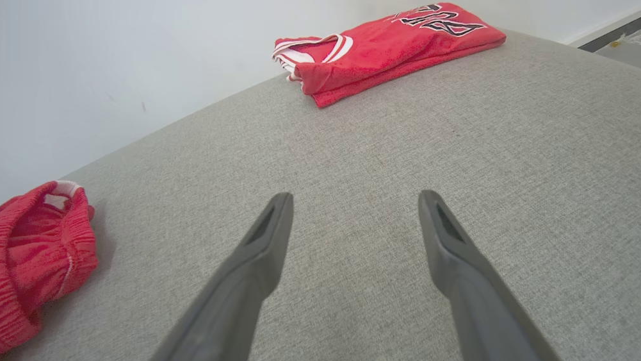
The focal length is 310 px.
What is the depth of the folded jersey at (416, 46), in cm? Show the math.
Actual size ≈ 20.9 cm
Edges: (289, 76), (496, 28)
Size in pixels = √((496 - 289)² + (76 - 28)²) = 212 px
Depth = focal length × actual size / size in pixels = 310 × 20.9 / 212 = 30.6 cm
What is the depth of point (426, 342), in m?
0.136
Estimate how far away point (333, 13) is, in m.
0.559
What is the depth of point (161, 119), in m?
0.554
